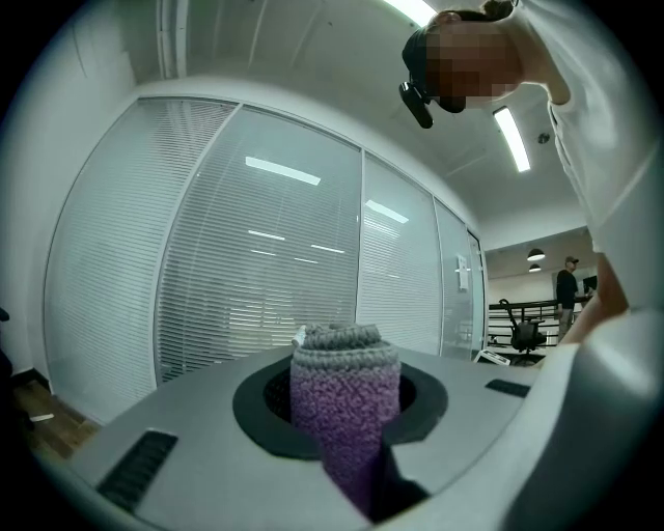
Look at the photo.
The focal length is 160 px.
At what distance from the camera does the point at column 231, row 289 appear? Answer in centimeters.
I'd say 66.8 centimeters.

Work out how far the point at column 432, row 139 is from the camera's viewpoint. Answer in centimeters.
It's 193.2 centimeters away.

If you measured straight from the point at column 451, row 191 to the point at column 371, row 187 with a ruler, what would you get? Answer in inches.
It comes to 78.0 inches.

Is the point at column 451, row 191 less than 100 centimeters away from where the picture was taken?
no

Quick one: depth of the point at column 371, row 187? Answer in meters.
Looks like 1.198 meters.

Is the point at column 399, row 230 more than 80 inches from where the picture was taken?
no

